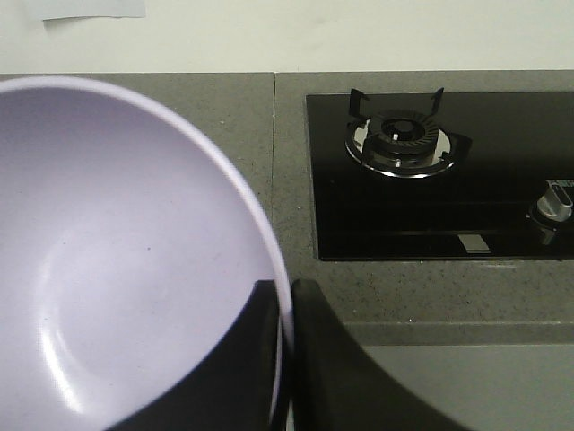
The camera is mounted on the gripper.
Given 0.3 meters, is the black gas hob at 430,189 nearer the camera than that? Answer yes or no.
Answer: No.
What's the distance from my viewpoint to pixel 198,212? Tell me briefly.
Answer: Pixel 198,212 appears at a camera distance of 0.159 meters.
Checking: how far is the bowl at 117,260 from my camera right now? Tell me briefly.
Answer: Looking through the camera, the bowl at 117,260 is about 0.172 meters away.
